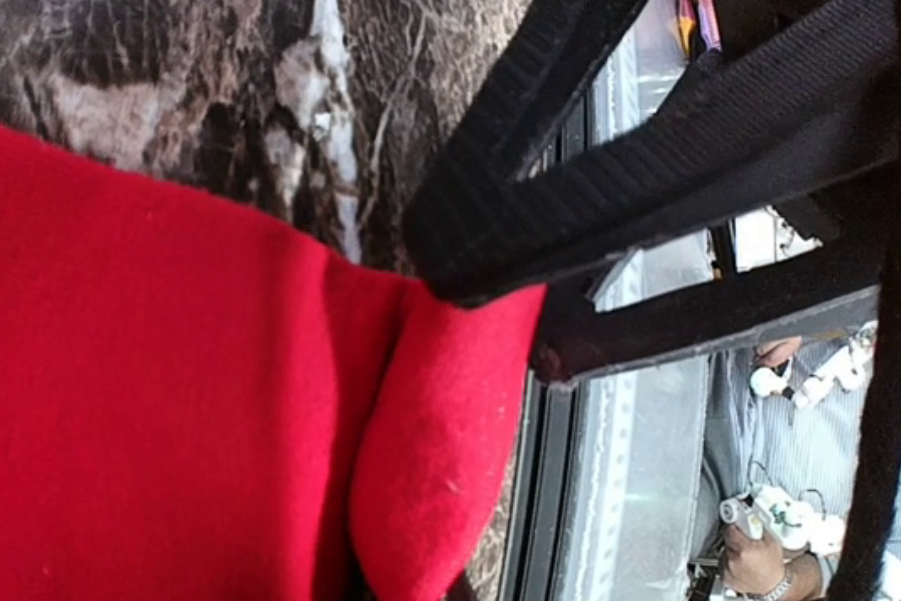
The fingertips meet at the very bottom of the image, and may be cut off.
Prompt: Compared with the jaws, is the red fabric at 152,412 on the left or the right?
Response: I'd say left.

